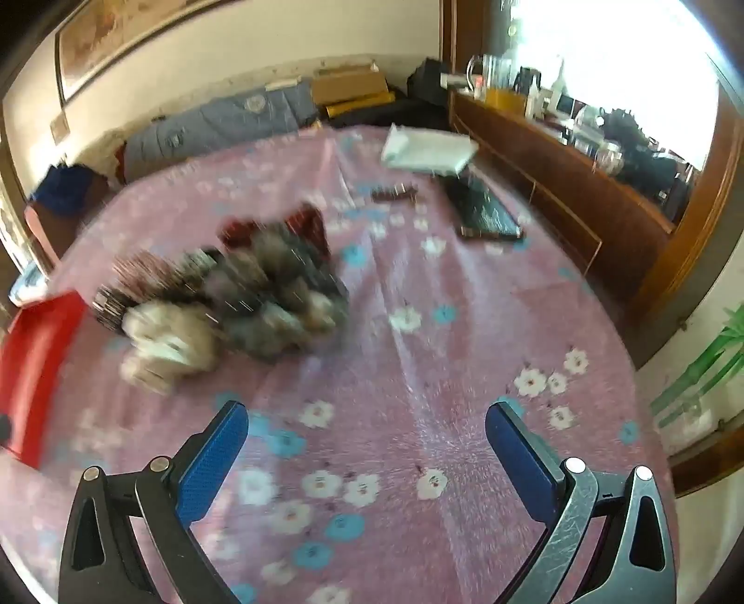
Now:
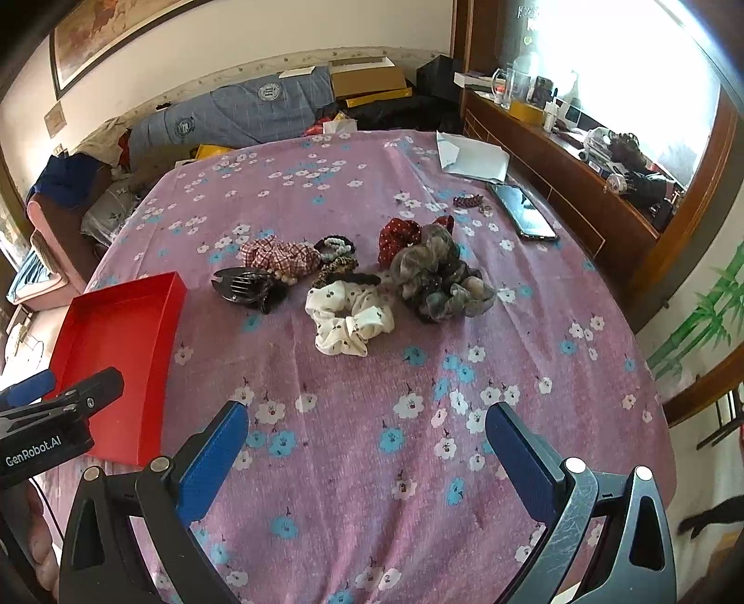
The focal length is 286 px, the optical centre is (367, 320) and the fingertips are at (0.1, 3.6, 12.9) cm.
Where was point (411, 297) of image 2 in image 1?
[220, 321]
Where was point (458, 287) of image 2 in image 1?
[270, 307]
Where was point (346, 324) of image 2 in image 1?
[142, 355]
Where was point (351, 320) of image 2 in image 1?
[145, 351]
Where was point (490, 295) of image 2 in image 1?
[338, 321]
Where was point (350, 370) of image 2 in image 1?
[159, 410]
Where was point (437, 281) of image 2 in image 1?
[263, 298]
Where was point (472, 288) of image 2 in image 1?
[307, 308]
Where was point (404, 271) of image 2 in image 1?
[213, 286]
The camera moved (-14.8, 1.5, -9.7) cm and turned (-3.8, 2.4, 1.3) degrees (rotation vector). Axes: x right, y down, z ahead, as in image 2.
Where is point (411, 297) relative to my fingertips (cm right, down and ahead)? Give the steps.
Same point in image 1: (220, 321)
Lens distortion: small
With the camera's turn undone = (220, 321) rotated by (3.8, -2.4, -1.3) degrees = (204, 305)
Disparity in x = 204 - 411 = -207 px
Pixels from centre = 204 - 367 = -163 px
Depth = (focal length * move right - pixels from centre * move ahead) / disparity = (286 * (-14.8) - (-163) * (-9.7)) / (-207) = (-4232.8 - 1581.1) / (-207) = -5813.9 / (-207) = 28.1 cm
Right of the camera = (x - centre x) * depth / focal length = (411 - 367) * 28.1 / 286 = 4.3 cm
Down from the camera = (y - centre y) * depth / focal length = (297 - 320) * 28.1 / 286 = -2.3 cm
Offset = (right, down, depth) - fingertips = (4.3, -2.3, 28.1) - (0.1, 3.6, 12.9) = (4.2, -5.9, 15.2) cm
Would the fingertips close on that exact spot? no
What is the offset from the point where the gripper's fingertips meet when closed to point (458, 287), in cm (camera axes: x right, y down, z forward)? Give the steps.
Same point in image 1: (270, 307)
Lens distortion: small
With the camera's turn undone = (270, 307) rotated by (3.8, -2.4, -1.3) degrees = (255, 290)
Disparity in x = 255 - 458 = -203 px
Pixels from centre = 255 - 367 = -112 px
Depth = (focal length * move right - pixels from centre * move ahead) / disparity = (286 * (-14.8) - (-112) * (-9.7)) / (-203) = (-4232.8 - 1086.4) / (-203) = -5319.2 / (-203) = 26.2 cm
Right of the camera ~ 8.6 cm
Down from the camera ~ -3.1 cm
Offset = (right, down, depth) - fingertips = (8.6, -3.1, 26.2) - (0.1, 3.6, 12.9) = (8.5, -6.7, 13.3) cm
Would the fingertips close on that exact spot? no
